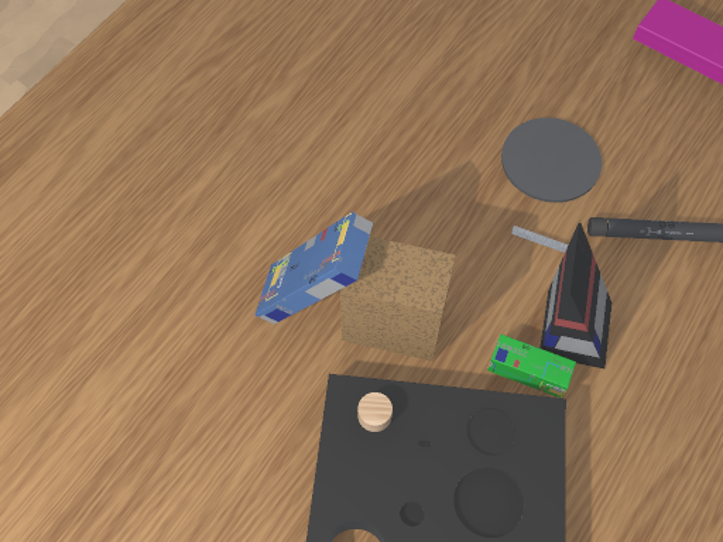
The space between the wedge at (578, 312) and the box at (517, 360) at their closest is 0.5 centimeters.
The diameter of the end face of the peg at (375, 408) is 2.5 centimeters.
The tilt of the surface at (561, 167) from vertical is 90 deg.
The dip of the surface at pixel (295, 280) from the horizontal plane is 58 deg.
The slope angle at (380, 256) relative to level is 0 deg.
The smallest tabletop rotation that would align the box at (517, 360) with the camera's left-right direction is 22 deg.
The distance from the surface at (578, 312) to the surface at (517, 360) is 7.3 centimeters.
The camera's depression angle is 63 deg.
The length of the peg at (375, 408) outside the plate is 1.6 centimeters.
